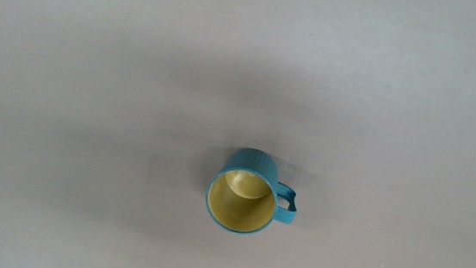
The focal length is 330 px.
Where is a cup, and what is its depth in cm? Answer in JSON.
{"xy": [248, 202], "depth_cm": 46.2}
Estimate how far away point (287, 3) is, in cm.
39.3
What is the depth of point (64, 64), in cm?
44.7
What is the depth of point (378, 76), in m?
0.41
